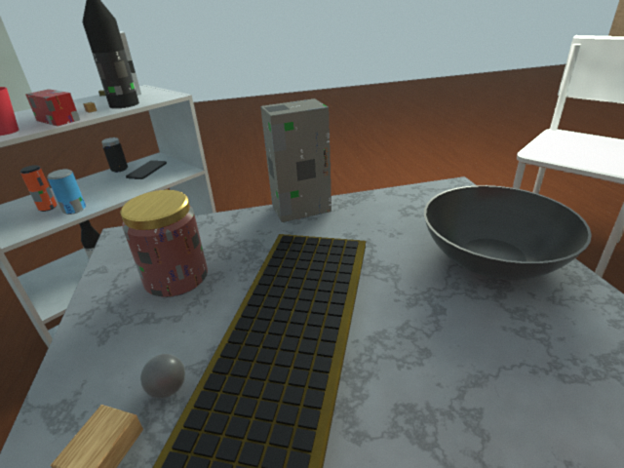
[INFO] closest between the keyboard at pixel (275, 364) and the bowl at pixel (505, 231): The keyboard
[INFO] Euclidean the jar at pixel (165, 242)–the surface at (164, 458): 226 millimetres
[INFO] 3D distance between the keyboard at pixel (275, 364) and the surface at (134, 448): 137 millimetres
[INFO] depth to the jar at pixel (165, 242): 455 millimetres
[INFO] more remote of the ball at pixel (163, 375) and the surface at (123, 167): The surface at (123, 167)
